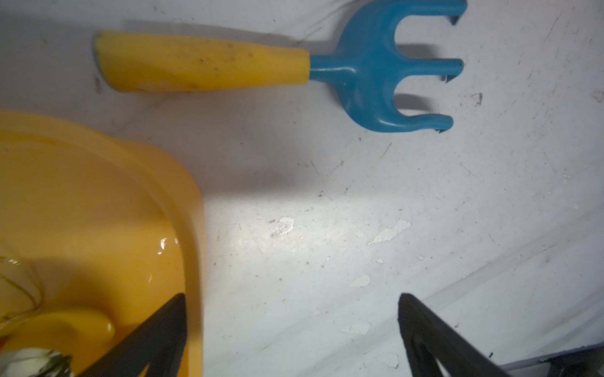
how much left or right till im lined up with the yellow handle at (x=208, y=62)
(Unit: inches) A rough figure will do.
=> Maybe 2 inches to the left.
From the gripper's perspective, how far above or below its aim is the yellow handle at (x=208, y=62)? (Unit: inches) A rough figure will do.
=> The yellow handle at (x=208, y=62) is 4 inches up.
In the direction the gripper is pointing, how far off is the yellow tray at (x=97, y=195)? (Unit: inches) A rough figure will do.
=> Looks like 2 inches.
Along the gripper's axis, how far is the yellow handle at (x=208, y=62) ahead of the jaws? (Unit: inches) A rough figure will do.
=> Looks like 2 inches.
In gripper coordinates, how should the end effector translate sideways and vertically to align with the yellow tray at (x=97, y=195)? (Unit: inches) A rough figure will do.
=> You'd move 5 inches to the left and 1 inch up.
